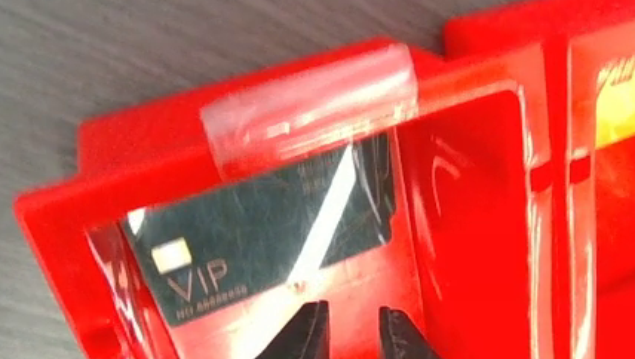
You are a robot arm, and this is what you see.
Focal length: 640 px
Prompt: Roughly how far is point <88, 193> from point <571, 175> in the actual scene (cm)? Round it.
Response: about 11 centimetres

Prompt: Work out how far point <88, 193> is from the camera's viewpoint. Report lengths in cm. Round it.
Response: about 13 centimetres

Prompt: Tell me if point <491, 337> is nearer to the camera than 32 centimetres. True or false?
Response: true

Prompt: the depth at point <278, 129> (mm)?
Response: about 132 millimetres

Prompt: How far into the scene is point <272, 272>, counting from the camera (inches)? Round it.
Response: about 9 inches

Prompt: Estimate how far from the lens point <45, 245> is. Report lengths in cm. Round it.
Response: about 13 centimetres

